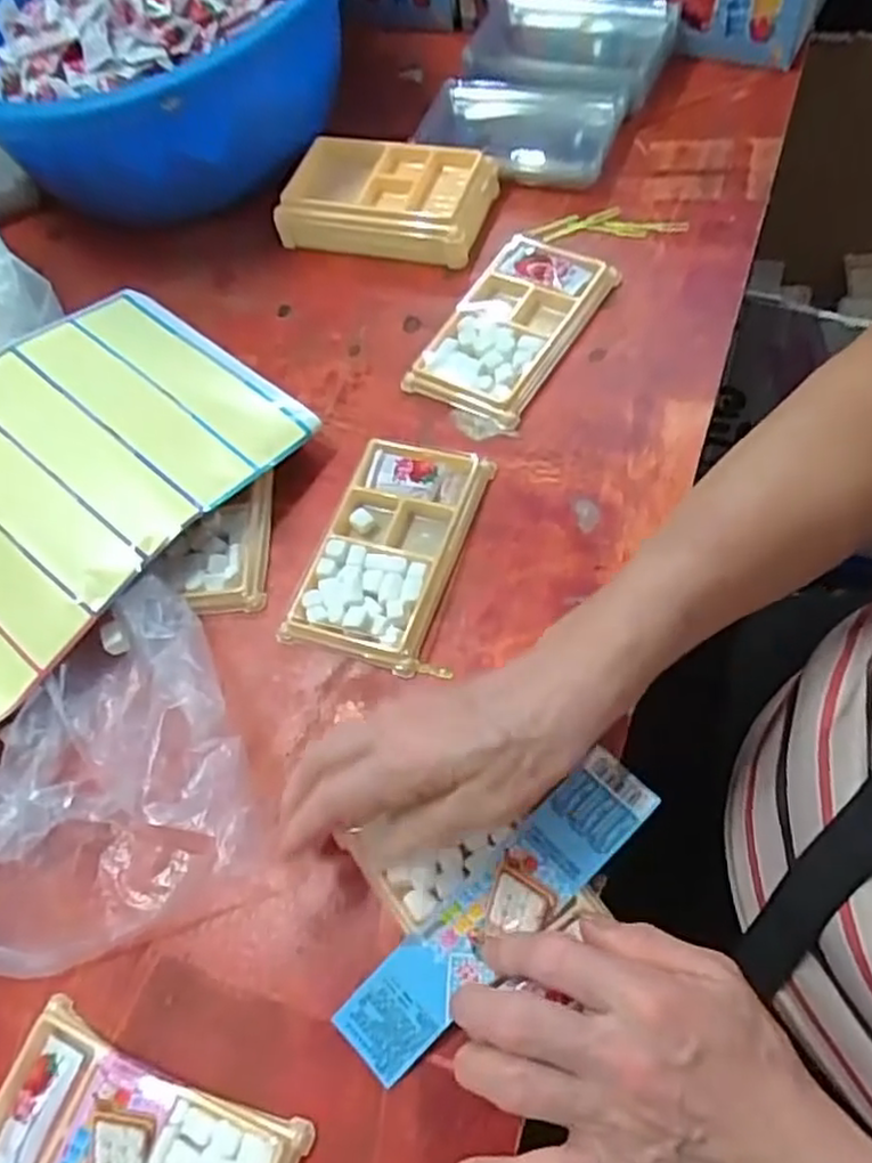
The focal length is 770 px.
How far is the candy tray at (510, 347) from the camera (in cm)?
47.8
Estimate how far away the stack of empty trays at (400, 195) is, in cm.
53.3
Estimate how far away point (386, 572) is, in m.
0.418
